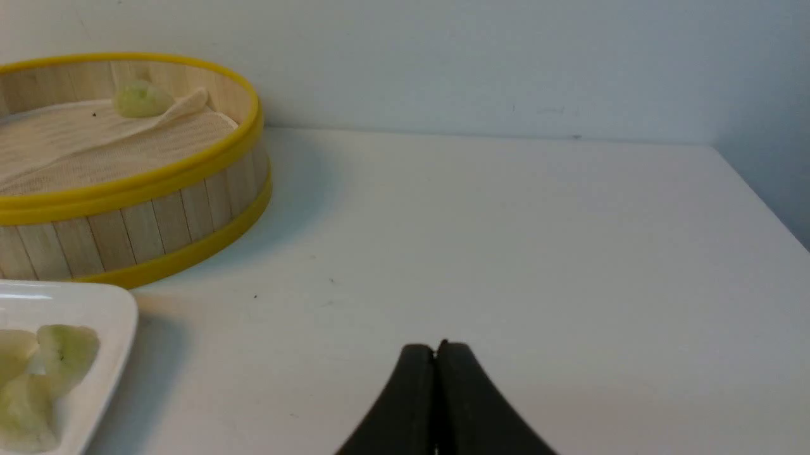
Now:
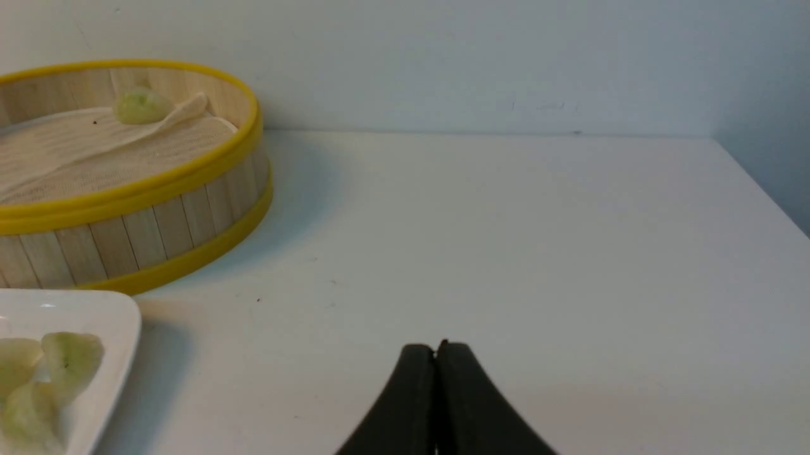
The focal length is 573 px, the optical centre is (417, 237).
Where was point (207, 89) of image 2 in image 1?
[208, 84]
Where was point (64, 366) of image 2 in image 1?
[60, 359]
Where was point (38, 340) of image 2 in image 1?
[33, 332]
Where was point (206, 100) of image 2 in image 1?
[207, 95]
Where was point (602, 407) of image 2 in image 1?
[597, 411]
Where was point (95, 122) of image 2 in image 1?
[94, 115]
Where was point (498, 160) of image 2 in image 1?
[497, 162]
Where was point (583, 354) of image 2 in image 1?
[580, 358]
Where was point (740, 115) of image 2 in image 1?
[739, 123]
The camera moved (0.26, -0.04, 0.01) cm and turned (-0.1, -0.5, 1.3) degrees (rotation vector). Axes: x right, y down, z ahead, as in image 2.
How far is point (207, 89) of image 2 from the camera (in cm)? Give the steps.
Match in image 1: (208, 84)
Lens distortion: small
With the camera's turn undone = (208, 84) rotated by (0.1, 0.5, -1.3) degrees = (210, 88)
Disparity in x = 210 − 207 = 3 px, too small to triangulate
Depth by eye ≈ 50.3 cm
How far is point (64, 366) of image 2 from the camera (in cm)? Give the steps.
Match in image 1: (60, 359)
Lens distortion: small
With the camera's turn undone = (60, 359) rotated by (0.1, 0.5, -1.3) degrees = (70, 365)
Disparity in x = 70 − 64 = 6 px, too small to triangulate
Depth by eye ≈ 28.1 cm
